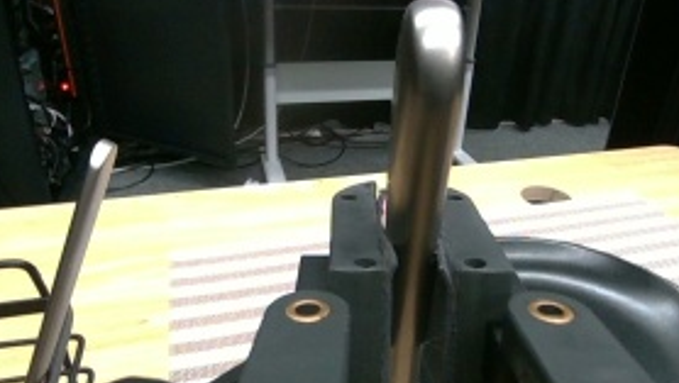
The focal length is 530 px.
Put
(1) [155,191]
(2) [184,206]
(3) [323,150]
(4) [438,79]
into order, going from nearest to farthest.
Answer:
(4) [438,79]
(2) [184,206]
(1) [155,191]
(3) [323,150]

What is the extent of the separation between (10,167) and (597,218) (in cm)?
132.1

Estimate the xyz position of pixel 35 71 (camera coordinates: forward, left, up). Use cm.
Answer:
(158.4, 90.4, 35.5)

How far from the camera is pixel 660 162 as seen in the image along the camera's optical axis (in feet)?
1.976

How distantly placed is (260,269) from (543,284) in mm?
209

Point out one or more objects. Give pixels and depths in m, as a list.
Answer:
- slim metal utensil handle (418,184): 0.082 m

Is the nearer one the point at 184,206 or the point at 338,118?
the point at 184,206

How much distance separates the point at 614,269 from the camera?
1.245 ft

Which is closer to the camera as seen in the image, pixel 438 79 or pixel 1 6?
pixel 438 79

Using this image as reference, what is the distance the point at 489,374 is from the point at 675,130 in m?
1.533

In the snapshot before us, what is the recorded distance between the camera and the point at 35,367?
0.462ft

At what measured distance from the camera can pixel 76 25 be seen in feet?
5.538

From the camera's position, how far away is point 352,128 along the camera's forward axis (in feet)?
7.347

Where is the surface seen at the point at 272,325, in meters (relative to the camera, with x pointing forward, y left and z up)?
(0.068, 0.009, -0.017)

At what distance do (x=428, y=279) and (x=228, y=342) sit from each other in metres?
0.274

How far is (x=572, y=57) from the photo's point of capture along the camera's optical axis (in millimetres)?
2267

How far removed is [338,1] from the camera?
1.837m

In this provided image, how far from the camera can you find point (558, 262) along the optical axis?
391 millimetres
